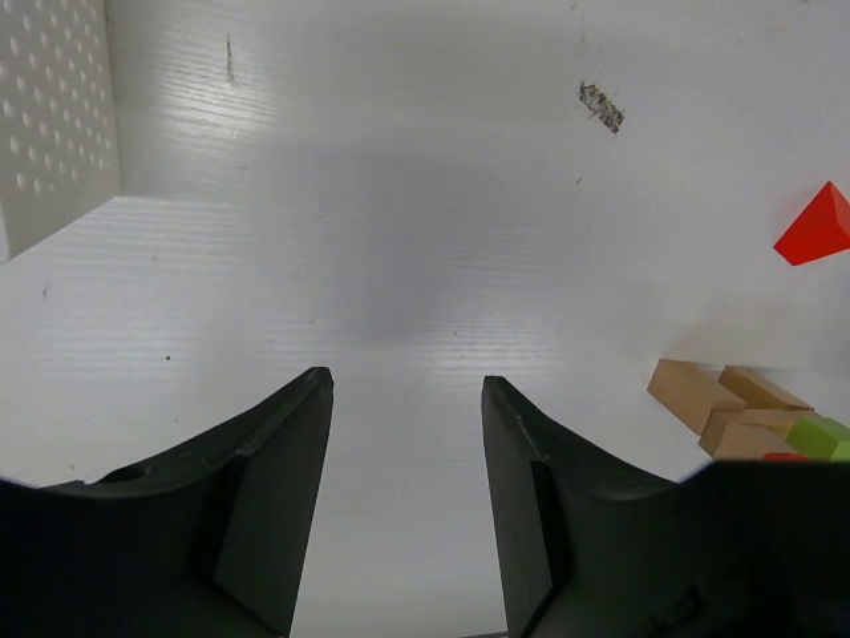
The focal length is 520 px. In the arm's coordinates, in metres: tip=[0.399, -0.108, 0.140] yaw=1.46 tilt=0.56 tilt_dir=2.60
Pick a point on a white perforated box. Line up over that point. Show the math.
White perforated box: at (60, 166)
Spot straight below the gripper: (352, 266)
Gap right in the image ≈ -0.097 m
Gap up in the image ≈ 0.056 m
Image right, in the arm's axes = (cos(yaw), sin(yaw)) = (cos(1.46), sin(1.46)) = (0.111, 0.994)
Image up, in the arm's axes = (-sin(yaw), cos(yaw)) = (-0.994, 0.111)
Move = gap right × image right + gap up × image up = -0.097 × (0.111, 0.994) + 0.056 × (-0.994, 0.111) = (-0.066, -0.090) m
Goal = tip + move = (0.399, -0.108) + (-0.066, -0.090) = (0.333, -0.198) m
Distance to move = √((-0.066)² + (-0.090)²) = 0.112 m
Lined up to begin with (within 0.02 m)? 0.112 ≥ 0.02, so no
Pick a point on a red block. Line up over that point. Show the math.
Red block: at (818, 233)
Spot straight below the gripper: (352, 266)
Gap right in the image ≈ 0.271 m
Gap up in the image ≈ 0.008 m
Image right, in the arm's axes = (cos(yaw), sin(yaw)) = (cos(1.46), sin(1.46)) = (0.111, 0.994)
Image up, in the arm's axes = (-sin(yaw), cos(yaw)) = (-0.994, 0.111)
Move = gap right × image right + gap up × image up = 0.271 × (0.111, 0.994) + 0.008 × (-0.994, 0.111) = (0.022, 0.270) m
Goal = tip + move = (0.399, -0.108) + (0.022, 0.270) = (0.421, 0.162) m
Distance to move = √(0.022² + 0.270²) = 0.271 m
Lined up to begin with (within 0.02 m)? 0.271 ≥ 0.02, so no
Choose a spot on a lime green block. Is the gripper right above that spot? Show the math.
Lime green block: at (818, 437)
Spot straight below the gripper: (352, 266)
Gap right in the image ≈ 0.241 m
Gap up in the image ≈ -0.091 m
Image right, in the arm's axes = (cos(yaw), sin(yaw)) = (cos(1.46), sin(1.46)) = (0.111, 0.994)
Image up, in the arm's axes = (-sin(yaw), cos(yaw)) = (-0.994, 0.111)
Move = gap right × image right + gap up × image up = 0.241 × (0.111, 0.994) + (-0.091) × (-0.994, 0.111) = (0.117, 0.229) m
Goal = tip + move = (0.399, -0.108) + (0.117, 0.229) = (0.516, 0.121) m
Distance to move = √(0.117² + 0.229²) = 0.257 m
Lined up (within 0.02 m)? 0.257 ≥ 0.02, so no
